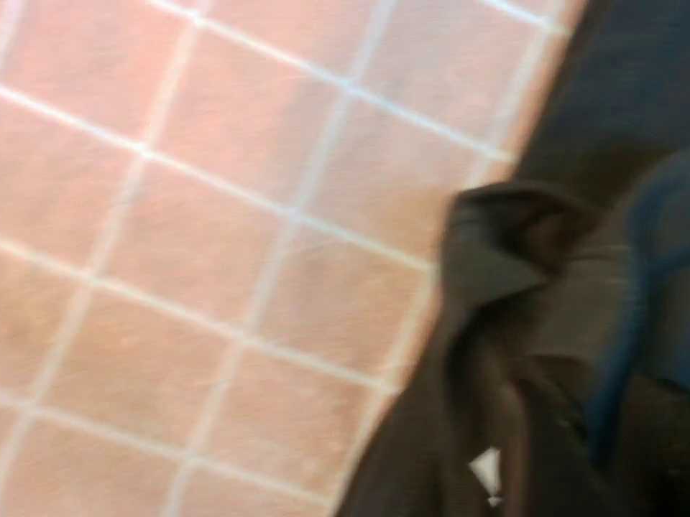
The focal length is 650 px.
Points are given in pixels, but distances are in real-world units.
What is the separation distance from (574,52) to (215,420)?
15.6 cm

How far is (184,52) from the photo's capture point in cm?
18.7

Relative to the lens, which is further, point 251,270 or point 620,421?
point 251,270

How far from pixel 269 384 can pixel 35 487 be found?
7.6cm

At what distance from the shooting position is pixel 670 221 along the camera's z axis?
0.635 feet

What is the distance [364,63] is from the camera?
19.2 cm

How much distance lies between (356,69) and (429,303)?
0.244 feet

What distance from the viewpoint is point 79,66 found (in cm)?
18.5

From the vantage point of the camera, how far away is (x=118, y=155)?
189mm

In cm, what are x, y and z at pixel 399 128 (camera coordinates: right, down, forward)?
(1.7, -3.9, 19.5)

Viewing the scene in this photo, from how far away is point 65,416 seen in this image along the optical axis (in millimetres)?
194

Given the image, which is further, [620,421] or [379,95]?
[379,95]

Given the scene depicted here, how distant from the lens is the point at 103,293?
0.631 ft

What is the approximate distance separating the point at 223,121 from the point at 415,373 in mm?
97

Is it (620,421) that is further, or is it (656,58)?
(656,58)

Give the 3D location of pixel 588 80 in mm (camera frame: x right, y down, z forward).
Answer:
(74, -54, 198)

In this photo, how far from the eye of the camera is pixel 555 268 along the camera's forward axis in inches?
7.55

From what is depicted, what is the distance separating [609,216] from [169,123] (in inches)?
5.13

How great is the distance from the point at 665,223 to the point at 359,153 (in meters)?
0.093

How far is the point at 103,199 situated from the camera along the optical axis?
7.47 inches

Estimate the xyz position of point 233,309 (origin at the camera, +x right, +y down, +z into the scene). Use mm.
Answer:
(-34, 16, 196)
